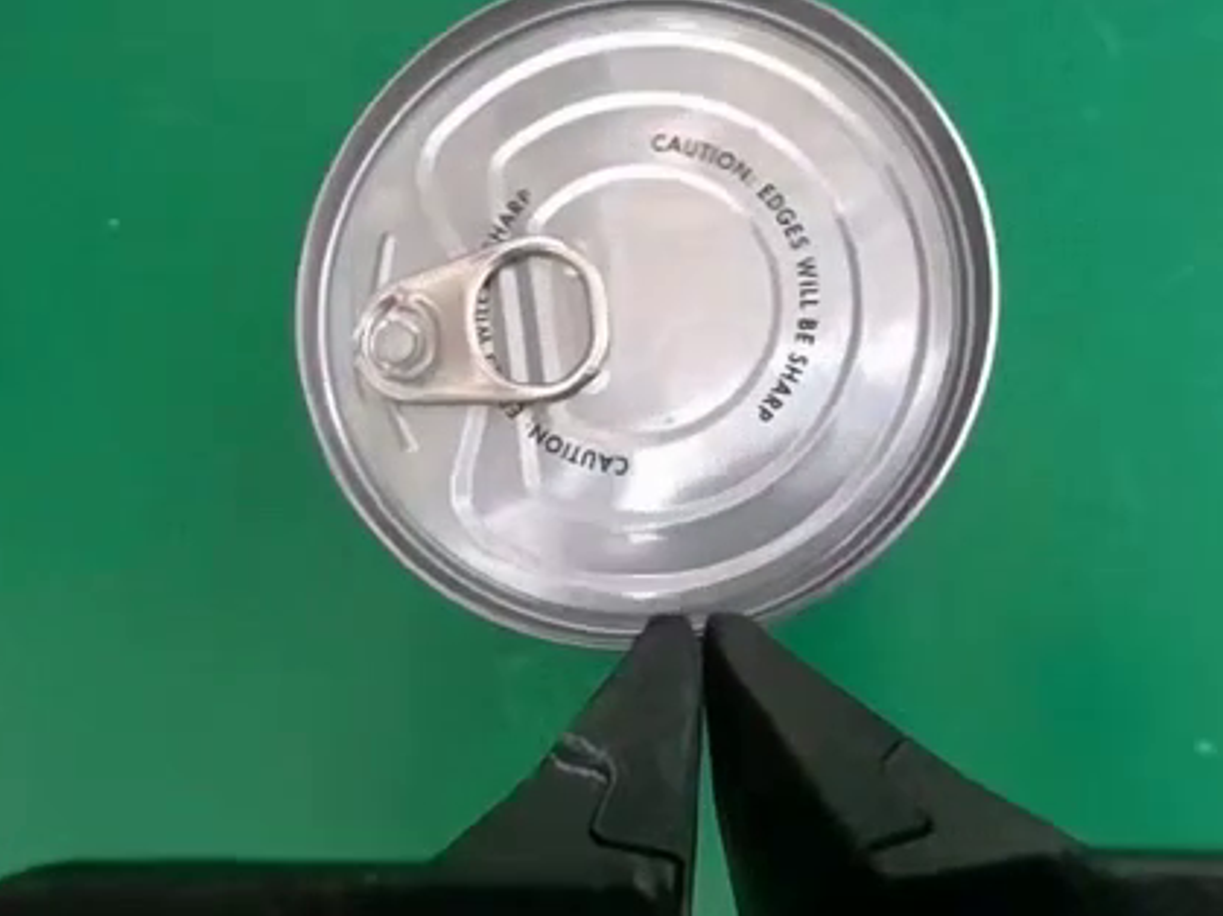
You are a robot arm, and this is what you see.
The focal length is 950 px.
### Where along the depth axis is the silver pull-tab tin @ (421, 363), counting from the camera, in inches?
Roughly 4.7in from the viewpoint.

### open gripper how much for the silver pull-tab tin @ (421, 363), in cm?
It measures about 1.9cm.

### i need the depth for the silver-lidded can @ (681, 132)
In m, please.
The camera is 0.119m from the silver-lidded can @ (681, 132).

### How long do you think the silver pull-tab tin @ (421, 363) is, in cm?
Somewhere around 3.1cm.

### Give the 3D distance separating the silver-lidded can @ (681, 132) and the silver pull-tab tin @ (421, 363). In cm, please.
Just about 4.3cm.

